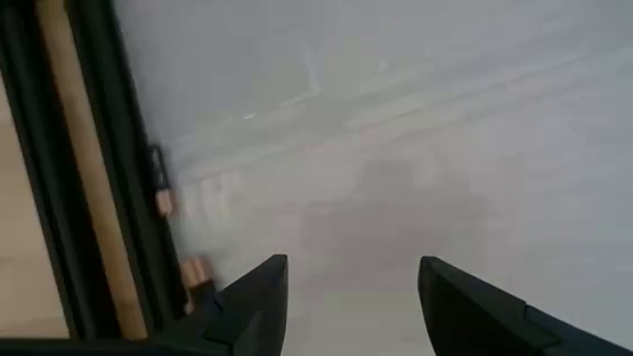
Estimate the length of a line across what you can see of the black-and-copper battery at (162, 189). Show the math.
Real span: about 4.6 cm
Endpoints: (154, 145), (167, 217)
Span in the image = sqrt((167 - 154)^2 + (217 - 145)^2) = 73 px
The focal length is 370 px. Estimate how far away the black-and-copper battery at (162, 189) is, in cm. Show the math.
Depth = focal length * real span / span in the image = 370 * 4.6 / 73 = 23.3 cm
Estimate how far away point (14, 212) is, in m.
0.262
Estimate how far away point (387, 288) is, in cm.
21.6
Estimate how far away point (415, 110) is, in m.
0.207
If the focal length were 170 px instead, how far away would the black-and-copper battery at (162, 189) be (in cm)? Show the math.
Depth = focal length * real span / span in the image = 170 * 4.6 / 73 = 10.7 cm
